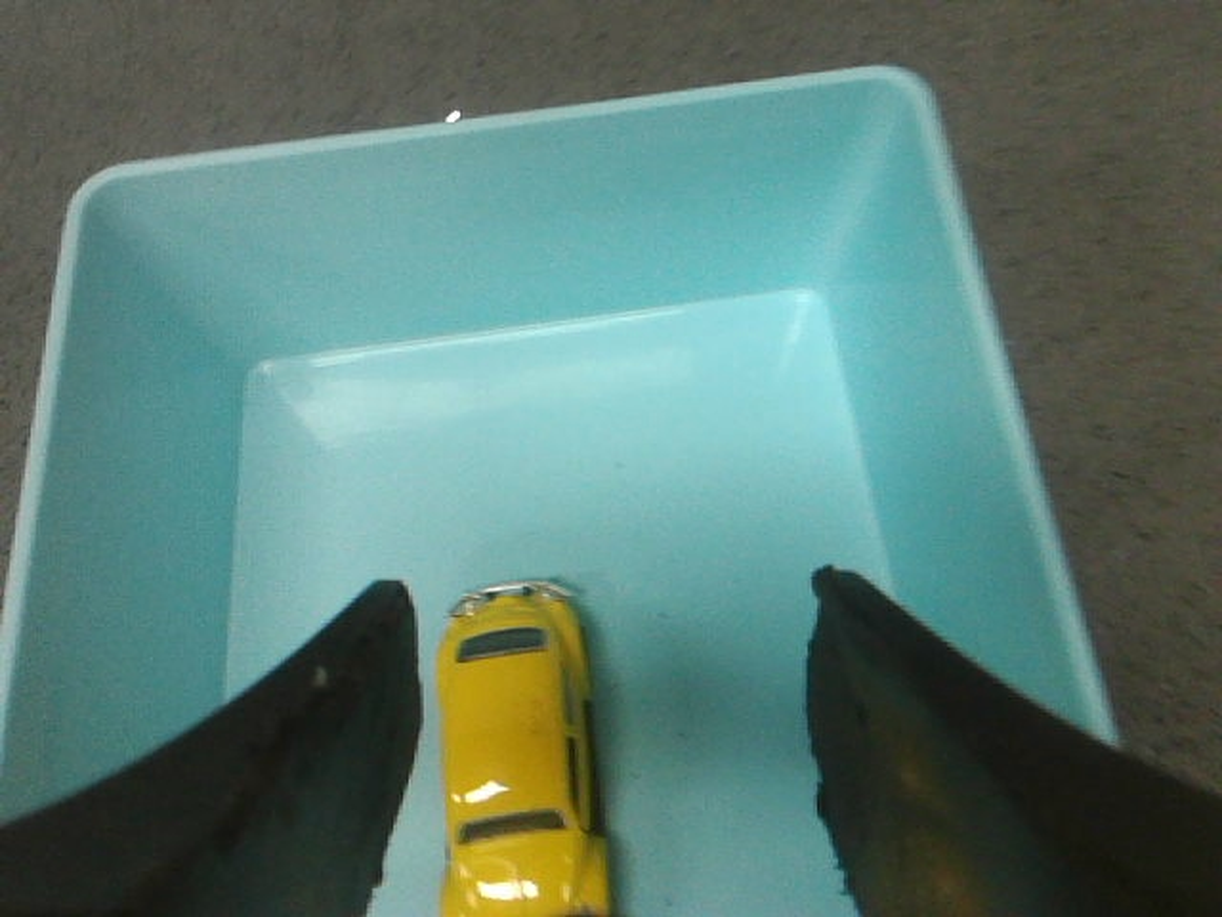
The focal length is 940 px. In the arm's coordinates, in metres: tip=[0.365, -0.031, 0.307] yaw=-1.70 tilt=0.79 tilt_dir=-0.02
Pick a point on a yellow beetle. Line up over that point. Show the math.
Yellow beetle: at (524, 845)
Where the gripper would land: (650, 784)
Error right in the picture ≈ -0.031 m
Error up in the picture ≈ -0.017 m
Picture right, in the arm's axes = (cos(yaw), sin(yaw)) = (cos(-1.70), sin(-1.70)) = (-0.129, -0.992)
Picture up, in the arm's axes = (-sin(yaw), cos(yaw)) = (0.992, -0.129)
Move = error right * picture right + error up * picture up = -0.031 * (-0.129, -0.992) + (-0.017) * (0.992, -0.129) = (-0.013, 0.033) m
Goal = tip + move = (0.365, -0.031) + (-0.013, 0.033) = (0.352, 0.002) m
Distance to move = sqrt((-0.013)^2 + 0.033^2) = 0.035 m
Lined up before moving (within 0.02 m)? 0.035 >= 0.02, so no
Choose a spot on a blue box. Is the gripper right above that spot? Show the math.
Blue box: at (659, 354)
Where the gripper would land: (650, 784)
Error right in the picture ≈ 0.002 m
Error up in the picture ≈ 0.146 m
Picture right, in the arm's axes = (cos(yaw), sin(yaw)) = (cos(-1.70), sin(-1.70)) = (-0.129, -0.992)
Picture up, in the arm's axes = (-sin(yaw), cos(yaw)) = (0.992, -0.129)
Move = error right * picture right + error up * picture up = 0.002 * (-0.129, -0.992) + 0.146 * (0.992, -0.129) = (0.145, -0.021) m
Goal = tip + move = (0.365, -0.031) + (0.145, -0.021) = (0.510, -0.052) m
Distance to move = sqrt(0.145^2 + (-0.021)^2) = 0.147 m
Lined up (within 0.02 m)? 0.147 >= 0.02, so no
